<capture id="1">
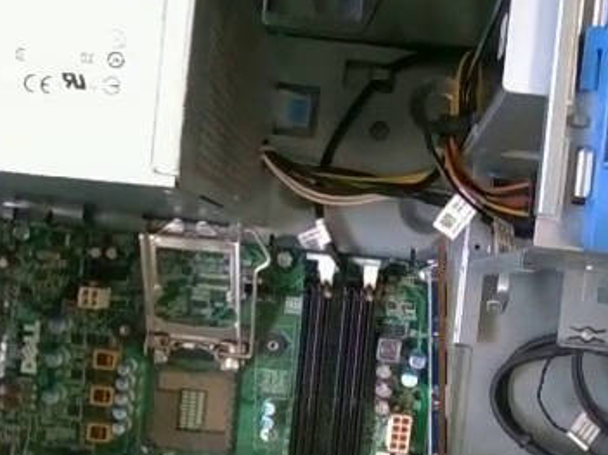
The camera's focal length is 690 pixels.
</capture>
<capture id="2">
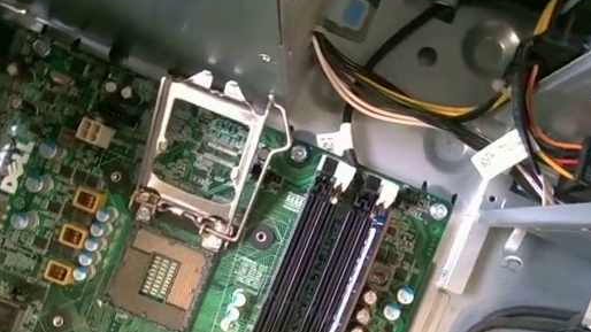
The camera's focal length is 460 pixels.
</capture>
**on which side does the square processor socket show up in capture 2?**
left

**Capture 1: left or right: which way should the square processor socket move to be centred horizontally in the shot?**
right

